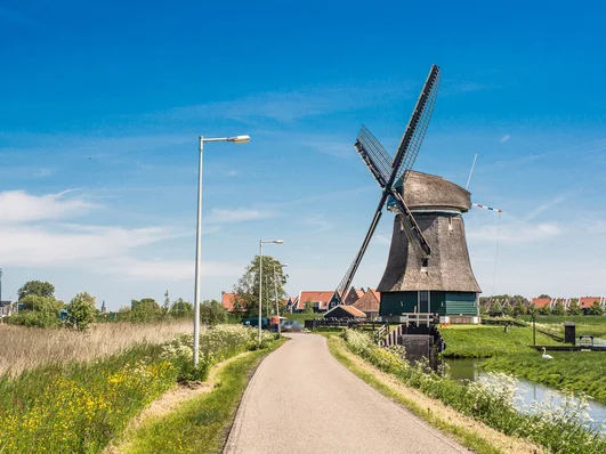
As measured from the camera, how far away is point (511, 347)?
164ft

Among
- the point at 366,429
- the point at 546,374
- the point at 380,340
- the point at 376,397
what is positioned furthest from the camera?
the point at 380,340

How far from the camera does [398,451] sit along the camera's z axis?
33.6ft

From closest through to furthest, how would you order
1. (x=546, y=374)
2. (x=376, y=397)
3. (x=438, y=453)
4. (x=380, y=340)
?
(x=438, y=453) → (x=376, y=397) → (x=546, y=374) → (x=380, y=340)

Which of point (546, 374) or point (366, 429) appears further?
point (546, 374)

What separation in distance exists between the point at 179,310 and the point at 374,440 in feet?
180

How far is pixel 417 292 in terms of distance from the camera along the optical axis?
5729 cm

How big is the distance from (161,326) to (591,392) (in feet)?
68.1

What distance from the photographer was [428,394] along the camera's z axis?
18.2 meters

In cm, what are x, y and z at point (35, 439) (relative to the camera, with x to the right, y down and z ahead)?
(-389, 311, 893)

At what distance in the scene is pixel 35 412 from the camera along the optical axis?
1041cm

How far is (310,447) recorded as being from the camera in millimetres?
10593

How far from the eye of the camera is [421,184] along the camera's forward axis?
5867 centimetres

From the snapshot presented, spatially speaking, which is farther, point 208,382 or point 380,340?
point 380,340

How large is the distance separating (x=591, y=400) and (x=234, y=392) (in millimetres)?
16867

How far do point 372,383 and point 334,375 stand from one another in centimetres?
283

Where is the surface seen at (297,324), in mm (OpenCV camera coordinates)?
(-636, 10947, 68502)

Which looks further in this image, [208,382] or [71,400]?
[208,382]

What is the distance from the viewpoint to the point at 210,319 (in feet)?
211

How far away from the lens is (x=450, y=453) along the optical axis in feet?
33.2

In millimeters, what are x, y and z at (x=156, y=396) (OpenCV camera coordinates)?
(-3510, 4075, 14704)

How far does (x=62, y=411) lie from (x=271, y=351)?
24447 millimetres

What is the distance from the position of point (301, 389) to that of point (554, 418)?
7.21 m
